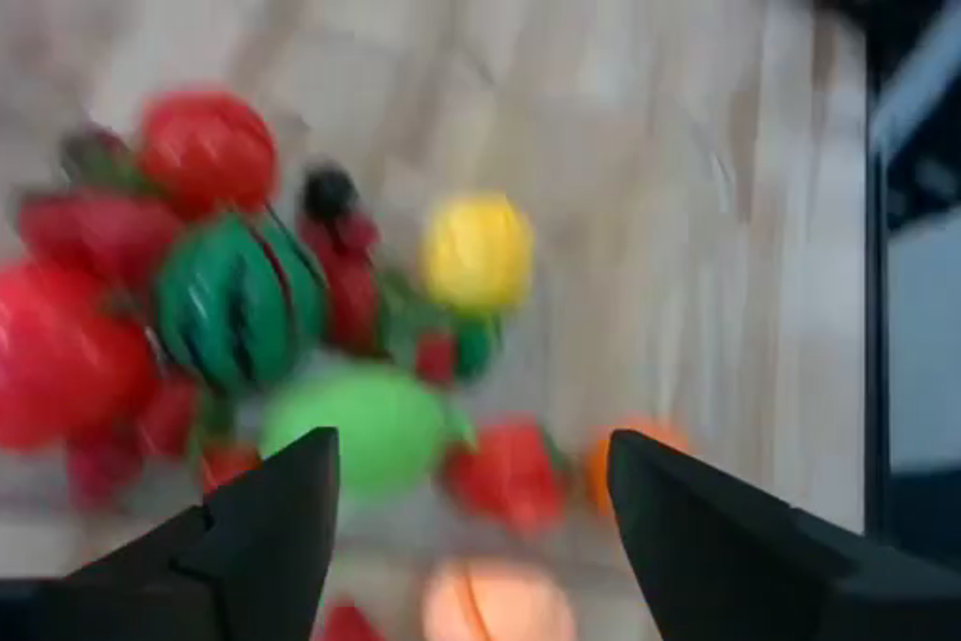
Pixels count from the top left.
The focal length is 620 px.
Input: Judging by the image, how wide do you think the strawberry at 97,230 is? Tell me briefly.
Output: About 2.6 cm across.
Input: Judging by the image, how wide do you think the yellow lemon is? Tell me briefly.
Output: About 4.6 cm across.
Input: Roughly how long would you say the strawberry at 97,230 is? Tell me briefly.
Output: About 5.1 cm, I think.
